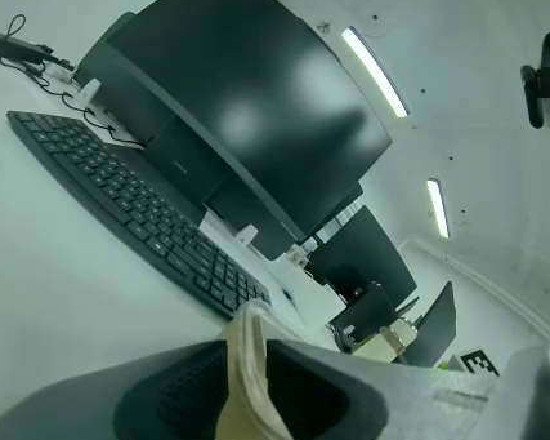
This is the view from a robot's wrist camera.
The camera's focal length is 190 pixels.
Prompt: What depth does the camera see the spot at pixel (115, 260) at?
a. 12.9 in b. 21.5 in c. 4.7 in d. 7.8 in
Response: c

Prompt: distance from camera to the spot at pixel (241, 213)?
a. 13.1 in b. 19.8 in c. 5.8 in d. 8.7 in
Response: b

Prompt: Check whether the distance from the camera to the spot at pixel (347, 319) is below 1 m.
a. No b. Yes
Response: b

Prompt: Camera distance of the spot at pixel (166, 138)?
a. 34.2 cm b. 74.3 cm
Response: a

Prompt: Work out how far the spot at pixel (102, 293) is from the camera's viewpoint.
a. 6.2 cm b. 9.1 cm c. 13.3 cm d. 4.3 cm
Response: b

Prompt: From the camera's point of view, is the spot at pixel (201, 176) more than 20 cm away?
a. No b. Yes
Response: b

